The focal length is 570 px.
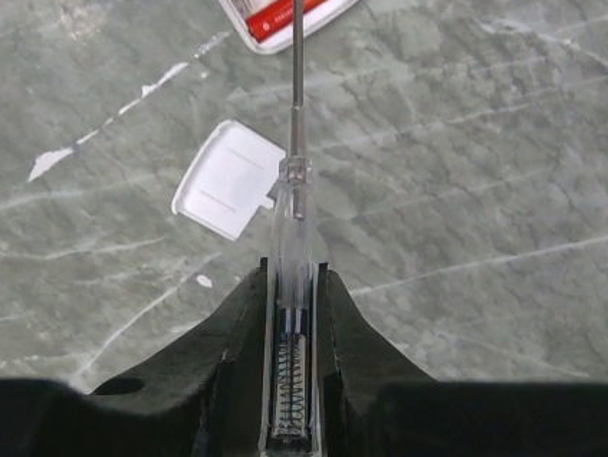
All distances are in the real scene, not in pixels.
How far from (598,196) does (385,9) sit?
13.6 cm

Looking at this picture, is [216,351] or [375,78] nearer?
[216,351]

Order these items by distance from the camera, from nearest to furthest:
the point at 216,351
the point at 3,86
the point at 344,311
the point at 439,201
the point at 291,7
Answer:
the point at 216,351 → the point at 344,311 → the point at 291,7 → the point at 3,86 → the point at 439,201

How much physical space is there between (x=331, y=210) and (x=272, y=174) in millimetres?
33

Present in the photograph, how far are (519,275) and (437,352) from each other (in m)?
0.058

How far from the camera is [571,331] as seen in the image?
11.71 inches

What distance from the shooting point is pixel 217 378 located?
0.262 feet

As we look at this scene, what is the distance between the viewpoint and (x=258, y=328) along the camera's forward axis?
0.372 feet

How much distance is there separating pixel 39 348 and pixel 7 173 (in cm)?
9.1

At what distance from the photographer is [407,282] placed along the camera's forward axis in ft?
0.916

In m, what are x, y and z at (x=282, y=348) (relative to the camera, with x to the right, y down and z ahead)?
(-0.005, 0.025, 0.121)

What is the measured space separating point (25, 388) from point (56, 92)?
0.226m

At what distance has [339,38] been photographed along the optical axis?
0.231 m

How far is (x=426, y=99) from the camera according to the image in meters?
0.243

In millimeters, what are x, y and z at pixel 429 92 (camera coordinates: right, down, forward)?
(54, -59, 242)

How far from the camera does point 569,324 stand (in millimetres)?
296

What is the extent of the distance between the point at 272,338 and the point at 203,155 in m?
0.139

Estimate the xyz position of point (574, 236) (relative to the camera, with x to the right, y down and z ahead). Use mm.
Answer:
(133, 4, 275)

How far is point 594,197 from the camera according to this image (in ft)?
0.876

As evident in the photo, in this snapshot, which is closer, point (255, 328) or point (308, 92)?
point (255, 328)

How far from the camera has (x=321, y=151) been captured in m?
0.250

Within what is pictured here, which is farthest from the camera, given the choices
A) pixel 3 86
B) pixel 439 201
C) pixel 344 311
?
pixel 439 201

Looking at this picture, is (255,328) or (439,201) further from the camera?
(439,201)
